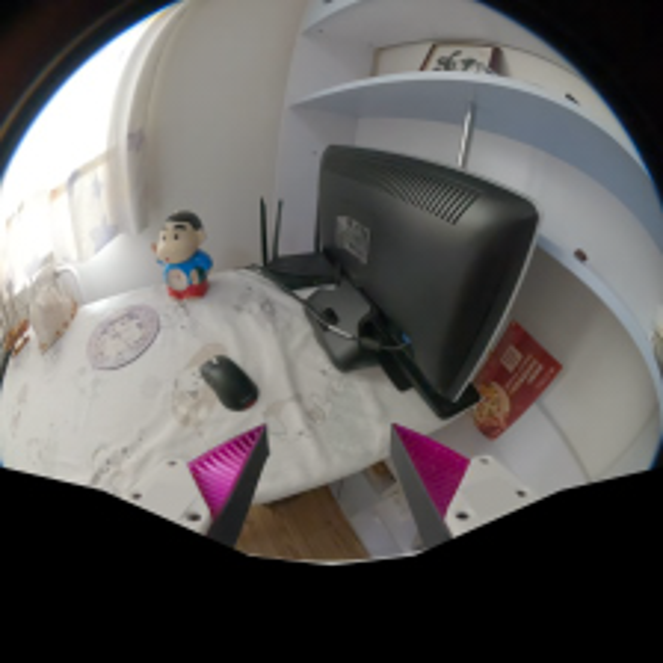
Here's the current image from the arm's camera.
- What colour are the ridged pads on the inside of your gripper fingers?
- The ridged pads are magenta.
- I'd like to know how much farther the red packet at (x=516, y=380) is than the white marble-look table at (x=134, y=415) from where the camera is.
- 154 mm
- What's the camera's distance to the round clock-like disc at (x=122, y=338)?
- 452 mm
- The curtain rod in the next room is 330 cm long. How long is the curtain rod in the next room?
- The curtain rod in the next room is 330 cm long.
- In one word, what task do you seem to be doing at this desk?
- Tidying
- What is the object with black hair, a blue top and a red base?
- A cartoon character figurine
